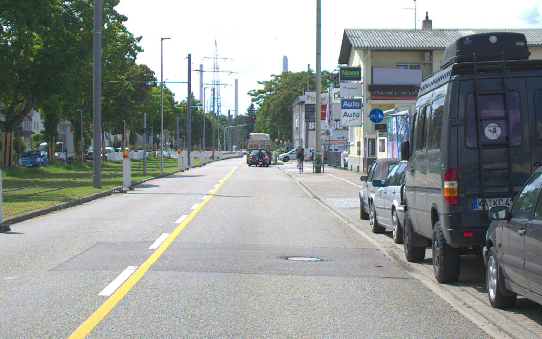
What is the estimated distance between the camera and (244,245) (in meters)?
18.5

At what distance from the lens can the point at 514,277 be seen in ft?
37.0

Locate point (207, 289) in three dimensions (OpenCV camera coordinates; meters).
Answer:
(-0.66, 1.25, 12.59)

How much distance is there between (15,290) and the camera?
12343 mm

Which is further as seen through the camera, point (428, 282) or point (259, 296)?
point (428, 282)

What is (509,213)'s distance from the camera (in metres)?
10.7

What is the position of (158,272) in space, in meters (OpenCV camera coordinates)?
(-1.31, 1.20, 14.08)

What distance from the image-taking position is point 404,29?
74498mm

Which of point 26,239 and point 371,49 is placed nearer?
point 26,239

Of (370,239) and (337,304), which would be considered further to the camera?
(370,239)

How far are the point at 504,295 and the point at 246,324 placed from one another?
275 centimetres

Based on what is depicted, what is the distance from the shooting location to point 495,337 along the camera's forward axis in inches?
394

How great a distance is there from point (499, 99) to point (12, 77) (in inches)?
2272

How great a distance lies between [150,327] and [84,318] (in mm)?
744

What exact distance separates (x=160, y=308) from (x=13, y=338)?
2113 mm

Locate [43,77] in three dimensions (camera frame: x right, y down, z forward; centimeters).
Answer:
(-1376, -550, 7265)

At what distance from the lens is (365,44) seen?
6859cm

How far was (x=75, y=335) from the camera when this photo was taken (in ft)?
30.3

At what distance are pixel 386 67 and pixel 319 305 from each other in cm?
5781

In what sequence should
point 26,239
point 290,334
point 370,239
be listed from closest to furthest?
1. point 290,334
2. point 26,239
3. point 370,239

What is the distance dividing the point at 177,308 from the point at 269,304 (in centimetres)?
100

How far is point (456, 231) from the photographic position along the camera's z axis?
13.4 meters

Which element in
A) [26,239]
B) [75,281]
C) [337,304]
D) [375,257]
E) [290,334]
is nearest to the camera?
[290,334]
